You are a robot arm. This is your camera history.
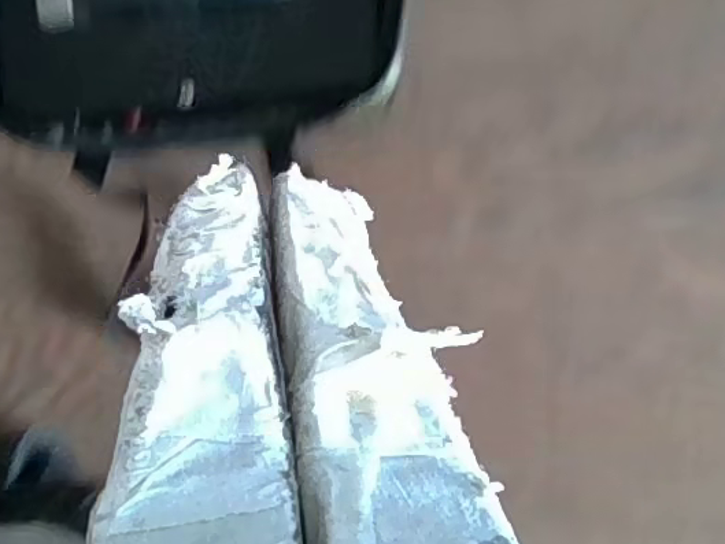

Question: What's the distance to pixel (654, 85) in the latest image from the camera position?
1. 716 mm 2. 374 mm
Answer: 1

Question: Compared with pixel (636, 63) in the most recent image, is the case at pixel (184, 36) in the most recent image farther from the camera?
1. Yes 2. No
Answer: 2

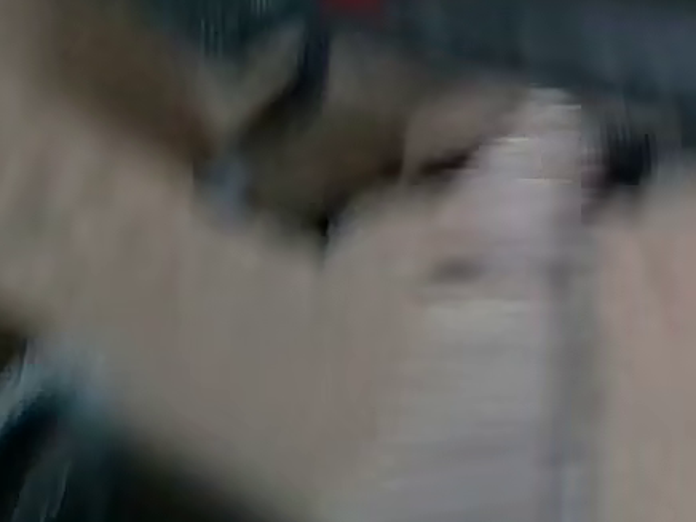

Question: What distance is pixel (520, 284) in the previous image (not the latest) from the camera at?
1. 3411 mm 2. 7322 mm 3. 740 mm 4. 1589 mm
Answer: 3

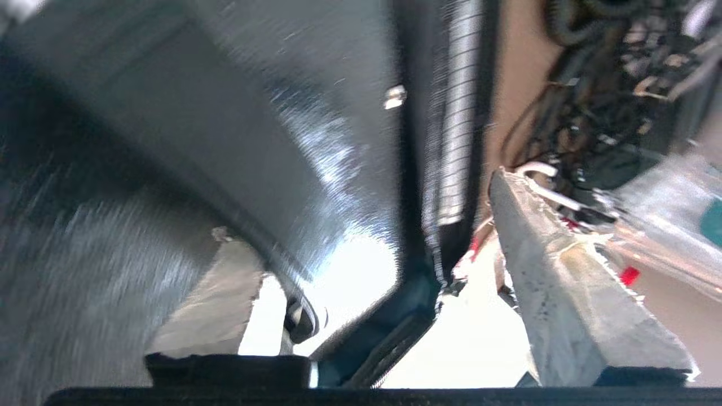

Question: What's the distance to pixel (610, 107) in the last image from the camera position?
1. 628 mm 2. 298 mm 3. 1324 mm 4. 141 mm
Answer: 1

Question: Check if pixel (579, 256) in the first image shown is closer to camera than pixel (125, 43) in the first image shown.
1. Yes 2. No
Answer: 2

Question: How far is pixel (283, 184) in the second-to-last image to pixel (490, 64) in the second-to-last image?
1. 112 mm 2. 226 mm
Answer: 2

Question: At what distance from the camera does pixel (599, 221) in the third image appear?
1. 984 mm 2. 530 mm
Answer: 2

